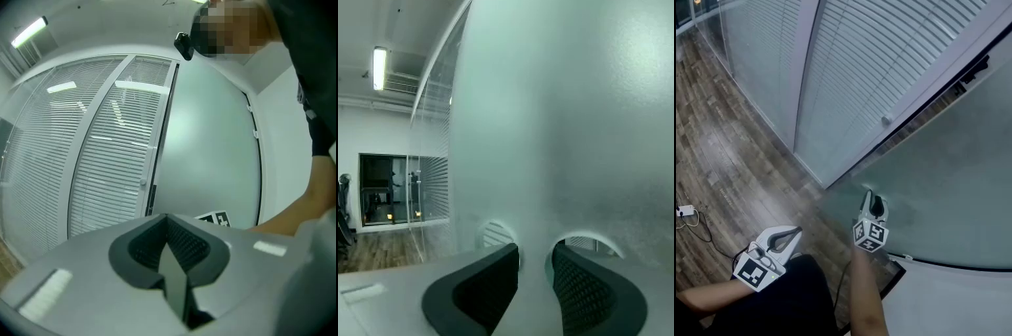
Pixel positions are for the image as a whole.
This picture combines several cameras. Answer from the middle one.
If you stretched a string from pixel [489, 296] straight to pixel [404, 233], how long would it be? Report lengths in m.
3.467 metres
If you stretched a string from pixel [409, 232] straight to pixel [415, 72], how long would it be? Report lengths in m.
3.233 metres
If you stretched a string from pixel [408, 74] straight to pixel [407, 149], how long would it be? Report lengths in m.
1.584 metres
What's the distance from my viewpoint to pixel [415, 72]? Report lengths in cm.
303.3 centimetres
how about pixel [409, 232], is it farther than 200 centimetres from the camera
yes
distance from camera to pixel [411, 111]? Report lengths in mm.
3288 millimetres
